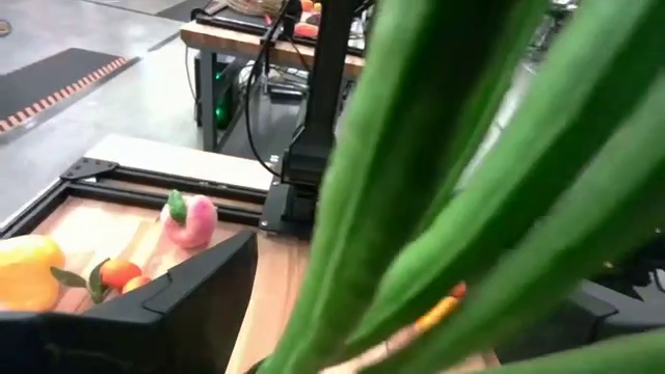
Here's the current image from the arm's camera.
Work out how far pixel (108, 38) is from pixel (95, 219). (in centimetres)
367.7 centimetres
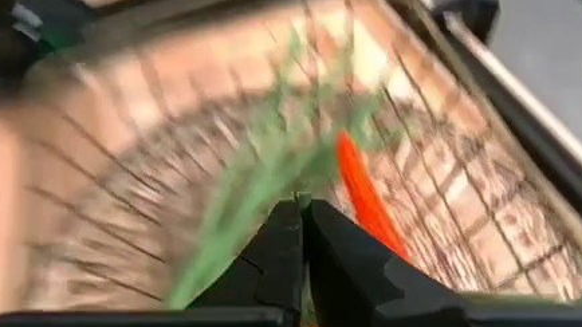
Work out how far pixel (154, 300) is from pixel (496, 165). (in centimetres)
26.1 centimetres
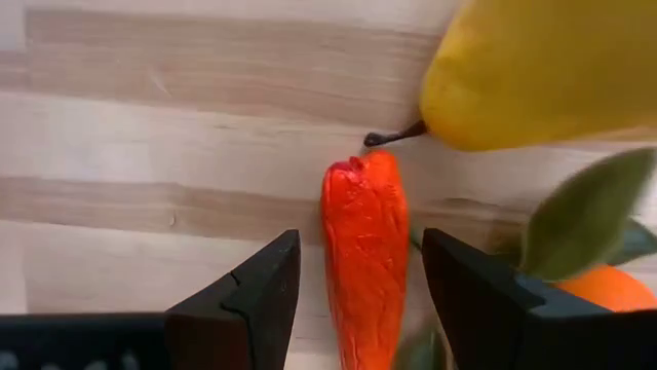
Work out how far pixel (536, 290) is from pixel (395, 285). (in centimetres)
4.5 centimetres
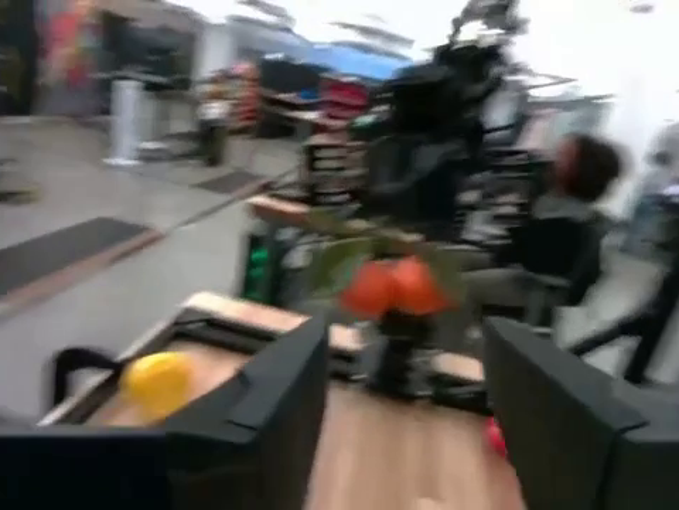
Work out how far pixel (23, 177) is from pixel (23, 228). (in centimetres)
128.9 centimetres
